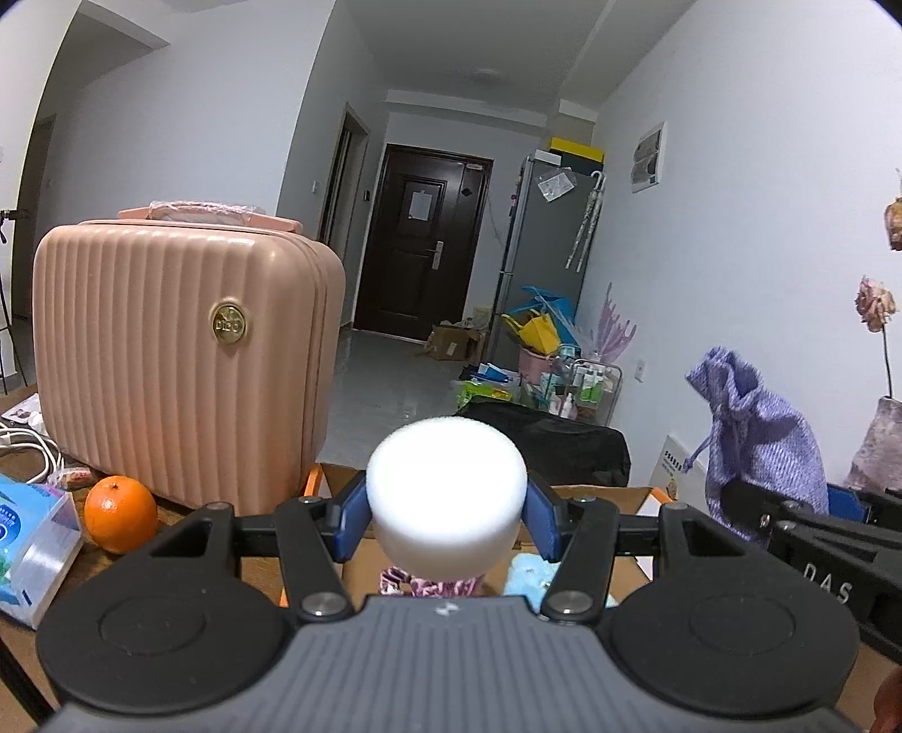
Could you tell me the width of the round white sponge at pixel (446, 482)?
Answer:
5 centimetres
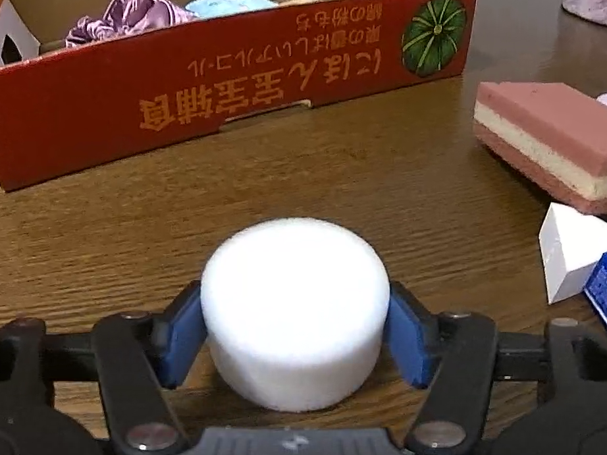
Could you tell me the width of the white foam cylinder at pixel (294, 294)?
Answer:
5 centimetres
